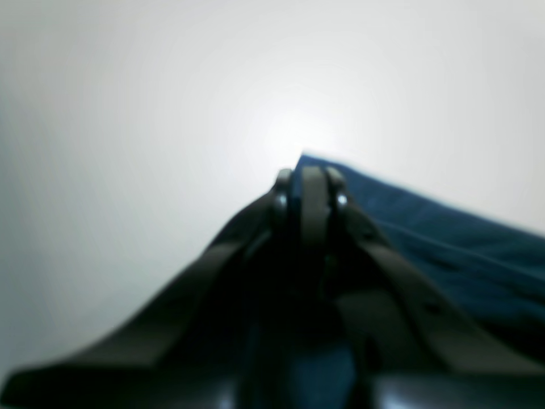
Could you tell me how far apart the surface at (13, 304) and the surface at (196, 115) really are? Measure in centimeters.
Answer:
15.5cm
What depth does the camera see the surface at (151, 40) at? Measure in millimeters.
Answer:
241mm
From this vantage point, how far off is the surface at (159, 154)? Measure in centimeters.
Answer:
21.2cm
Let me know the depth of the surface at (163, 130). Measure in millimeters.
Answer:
218mm
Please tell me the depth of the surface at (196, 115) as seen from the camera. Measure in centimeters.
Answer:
22.1cm
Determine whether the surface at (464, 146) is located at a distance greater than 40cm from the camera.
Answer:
no
